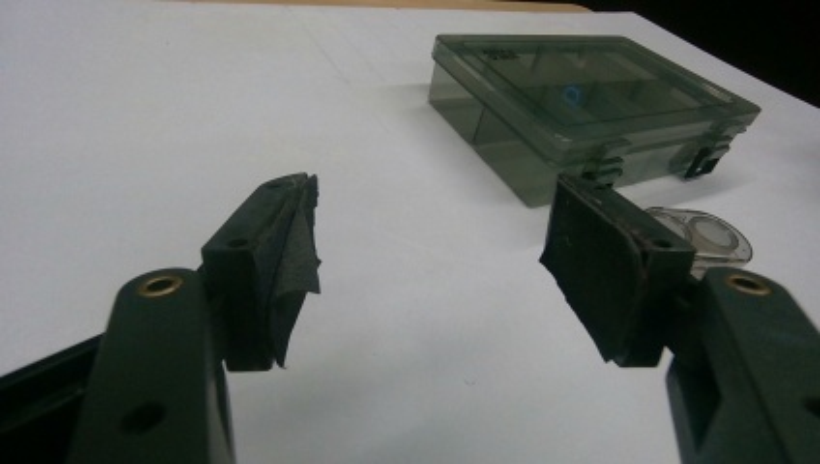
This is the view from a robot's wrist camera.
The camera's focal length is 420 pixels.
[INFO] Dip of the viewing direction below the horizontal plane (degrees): 44 degrees
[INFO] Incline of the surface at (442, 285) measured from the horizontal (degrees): 0 degrees
